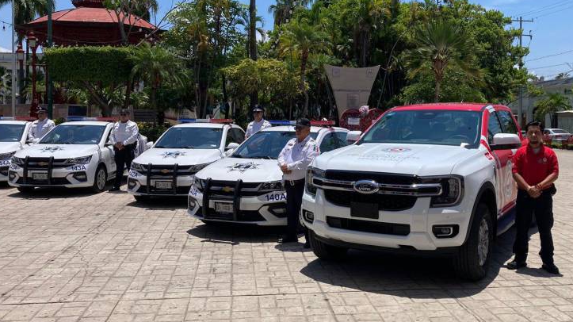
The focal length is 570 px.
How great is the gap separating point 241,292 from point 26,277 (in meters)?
2.33

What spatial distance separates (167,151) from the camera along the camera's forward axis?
1069cm

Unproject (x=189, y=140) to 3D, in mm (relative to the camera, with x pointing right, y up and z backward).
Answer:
(-1896, 396, -11193)

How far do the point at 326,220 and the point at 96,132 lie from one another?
869cm

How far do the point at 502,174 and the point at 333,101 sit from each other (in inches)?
1411

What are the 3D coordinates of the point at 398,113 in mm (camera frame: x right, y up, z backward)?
(1398, 590, -7156)

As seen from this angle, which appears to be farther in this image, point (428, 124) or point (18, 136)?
point (18, 136)

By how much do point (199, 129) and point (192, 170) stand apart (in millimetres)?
1749

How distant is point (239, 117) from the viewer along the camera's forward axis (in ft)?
102

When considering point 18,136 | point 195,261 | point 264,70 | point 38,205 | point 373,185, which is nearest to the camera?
point 373,185

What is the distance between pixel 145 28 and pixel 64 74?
9.42 m

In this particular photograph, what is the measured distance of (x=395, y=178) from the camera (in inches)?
208

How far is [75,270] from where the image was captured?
6141 millimetres

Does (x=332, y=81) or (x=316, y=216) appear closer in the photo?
(x=316, y=216)

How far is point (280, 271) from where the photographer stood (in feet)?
20.2

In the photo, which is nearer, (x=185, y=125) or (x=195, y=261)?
(x=195, y=261)

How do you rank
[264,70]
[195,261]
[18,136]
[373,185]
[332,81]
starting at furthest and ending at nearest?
[264,70], [332,81], [18,136], [195,261], [373,185]

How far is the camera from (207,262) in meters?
6.52

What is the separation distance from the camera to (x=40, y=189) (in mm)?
12745

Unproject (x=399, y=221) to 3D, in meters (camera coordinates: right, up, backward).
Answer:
(1.03, -0.56, -5.25)

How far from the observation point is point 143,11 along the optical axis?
3374 cm

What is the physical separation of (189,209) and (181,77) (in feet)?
65.6

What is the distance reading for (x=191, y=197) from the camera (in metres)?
8.06
